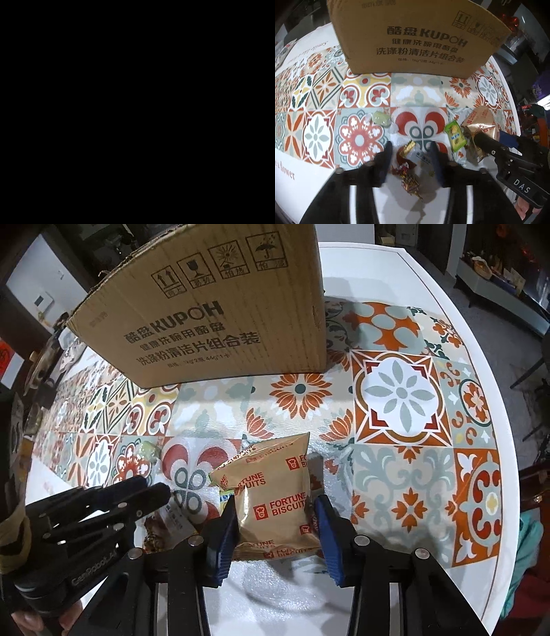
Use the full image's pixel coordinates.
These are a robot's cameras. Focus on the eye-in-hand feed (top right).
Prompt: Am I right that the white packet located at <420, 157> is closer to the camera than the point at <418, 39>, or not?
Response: no

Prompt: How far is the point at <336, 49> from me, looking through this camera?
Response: 18.0 centimetres

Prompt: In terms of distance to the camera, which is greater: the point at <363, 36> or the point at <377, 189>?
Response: the point at <377, 189>

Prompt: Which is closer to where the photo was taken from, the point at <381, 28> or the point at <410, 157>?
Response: the point at <381, 28>

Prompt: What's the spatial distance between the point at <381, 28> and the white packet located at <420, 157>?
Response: 17.2 centimetres

